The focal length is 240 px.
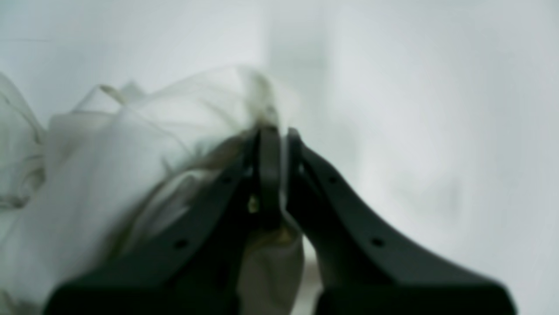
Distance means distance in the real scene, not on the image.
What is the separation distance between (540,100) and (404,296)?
222mm

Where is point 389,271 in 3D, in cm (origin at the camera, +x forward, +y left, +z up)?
(5.0, -2.3, -2.4)

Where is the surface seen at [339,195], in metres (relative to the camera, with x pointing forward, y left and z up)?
(0.076, -0.019, -0.012)

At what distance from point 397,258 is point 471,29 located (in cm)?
19.6

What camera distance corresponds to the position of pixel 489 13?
17.1 centimetres

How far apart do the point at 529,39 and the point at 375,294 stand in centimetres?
24.1

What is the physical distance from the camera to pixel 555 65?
0.565 ft

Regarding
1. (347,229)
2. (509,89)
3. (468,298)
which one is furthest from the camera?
(509,89)

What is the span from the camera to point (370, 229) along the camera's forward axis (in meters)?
0.063

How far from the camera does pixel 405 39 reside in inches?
6.60

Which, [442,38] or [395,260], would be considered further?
[442,38]

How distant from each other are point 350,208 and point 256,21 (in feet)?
0.499

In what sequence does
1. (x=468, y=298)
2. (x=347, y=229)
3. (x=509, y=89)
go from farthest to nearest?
(x=509, y=89) → (x=347, y=229) → (x=468, y=298)

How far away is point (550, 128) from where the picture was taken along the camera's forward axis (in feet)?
0.551

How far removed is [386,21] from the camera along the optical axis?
6.62 inches

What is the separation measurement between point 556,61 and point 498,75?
0.052 metres

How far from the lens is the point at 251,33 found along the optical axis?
0.547 ft

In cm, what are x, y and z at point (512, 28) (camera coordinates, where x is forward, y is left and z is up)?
(17.1, -17.0, 9.5)

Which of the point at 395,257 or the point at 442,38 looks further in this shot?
the point at 442,38

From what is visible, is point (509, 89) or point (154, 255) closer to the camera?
point (154, 255)

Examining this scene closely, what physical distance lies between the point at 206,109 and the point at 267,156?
5.2cm

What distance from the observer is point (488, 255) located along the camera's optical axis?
0.160 m

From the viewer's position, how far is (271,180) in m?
0.093
